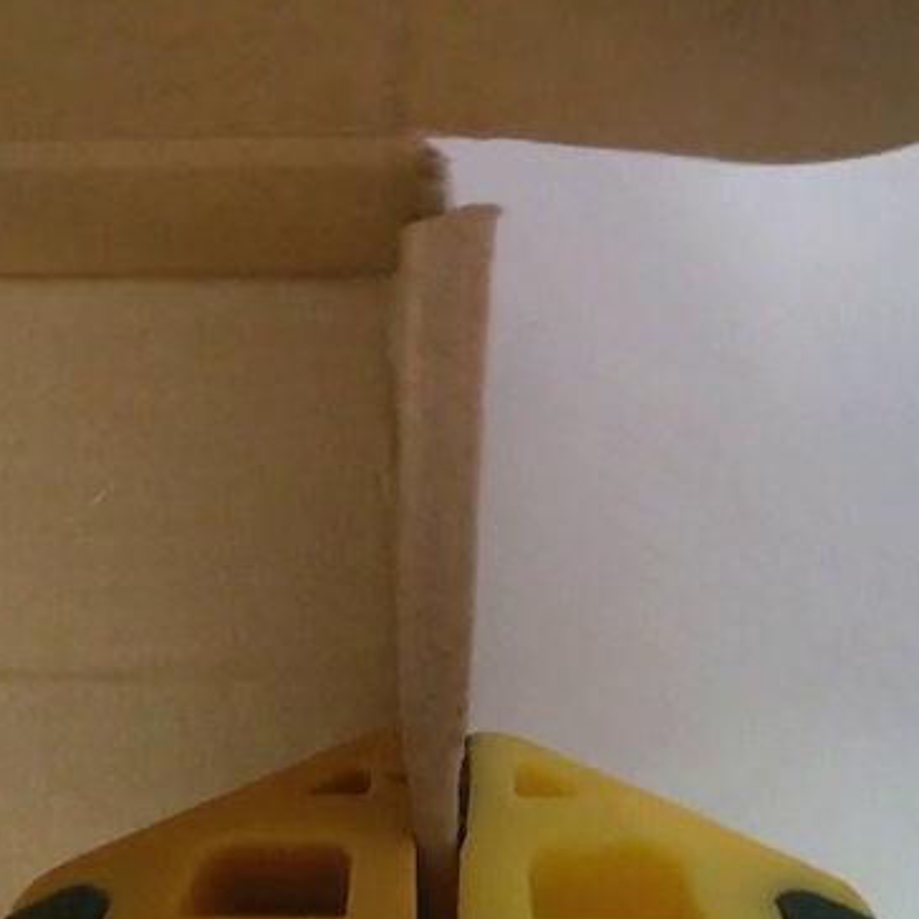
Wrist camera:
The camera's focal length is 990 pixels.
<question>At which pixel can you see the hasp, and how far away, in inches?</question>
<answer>hasp not visible</answer>
